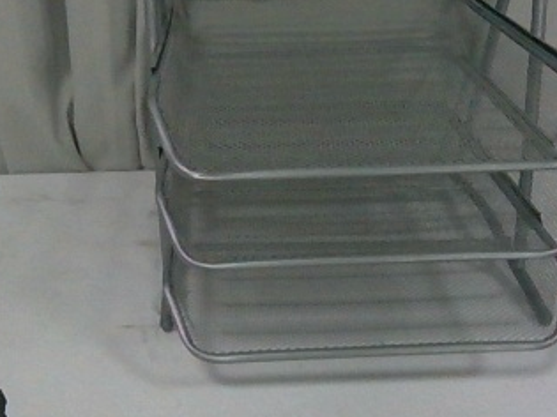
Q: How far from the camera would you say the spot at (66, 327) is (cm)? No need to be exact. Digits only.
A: 51
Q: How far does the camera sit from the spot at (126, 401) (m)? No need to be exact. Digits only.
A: 0.45
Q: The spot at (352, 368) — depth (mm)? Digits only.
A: 492
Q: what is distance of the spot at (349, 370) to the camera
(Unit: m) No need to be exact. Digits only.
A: 0.49
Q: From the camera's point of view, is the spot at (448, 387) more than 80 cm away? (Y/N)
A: N
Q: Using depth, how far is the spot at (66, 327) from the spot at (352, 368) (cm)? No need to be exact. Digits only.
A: 21
